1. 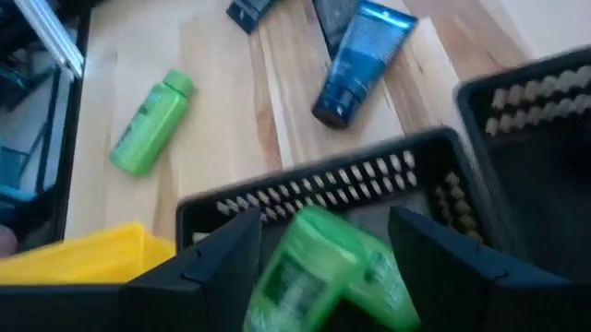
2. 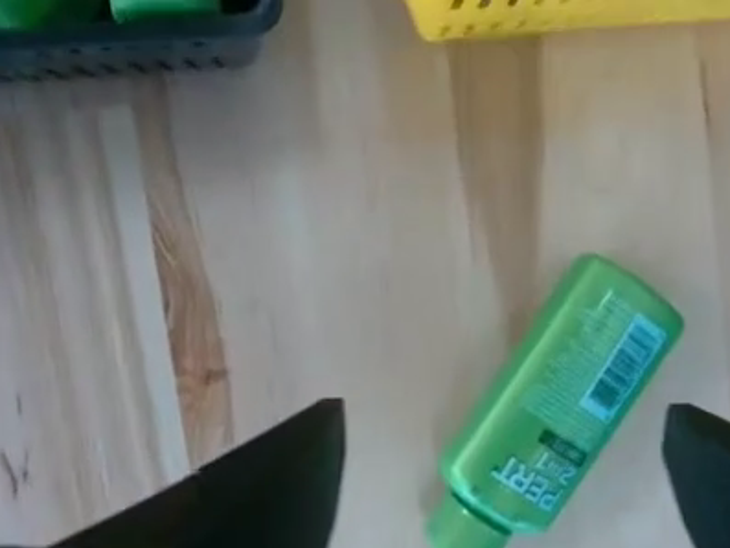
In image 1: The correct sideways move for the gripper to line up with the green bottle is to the left.
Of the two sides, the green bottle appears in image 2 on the right.
